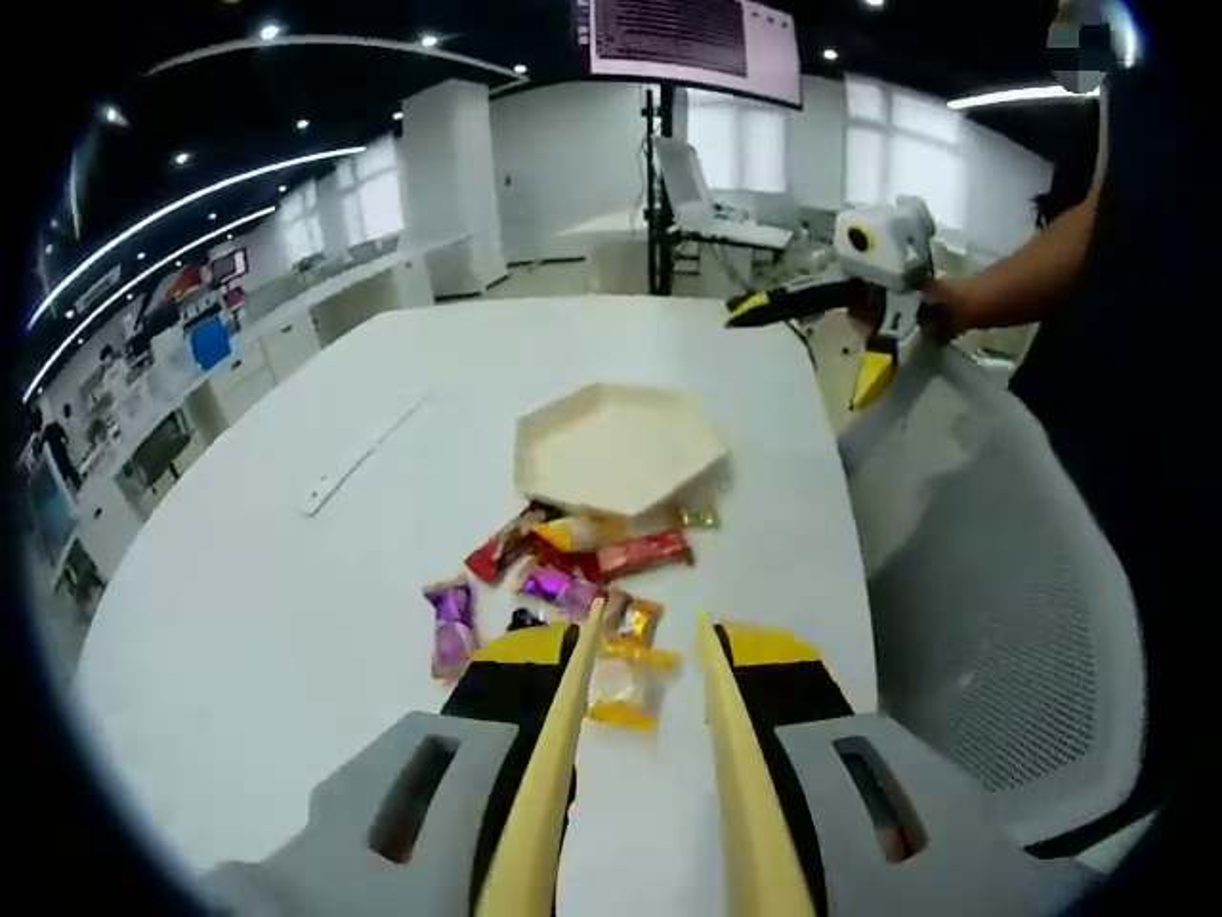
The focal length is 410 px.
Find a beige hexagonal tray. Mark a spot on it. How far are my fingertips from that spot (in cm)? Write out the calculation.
Where the fingertips would meet: at (634, 608), depth ~ 12.4 cm
Beige hexagonal tray: at (608, 447), depth ~ 42.7 cm
Ahead = object depth - fingertip depth = 42.7 - 12.4 = 30.3 cm
Right of the fingertips ~ -3.4 cm
Down from the fingertips ~ -5.6 cm
Distance = sqrt(ahead**2 + right**2 + down**2) = sqrt(30.3**2 + (-3.4)**2 + (-5.6)**2) = 31.0 cm
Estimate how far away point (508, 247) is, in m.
4.504
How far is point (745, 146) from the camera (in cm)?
338.0
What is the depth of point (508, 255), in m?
4.572
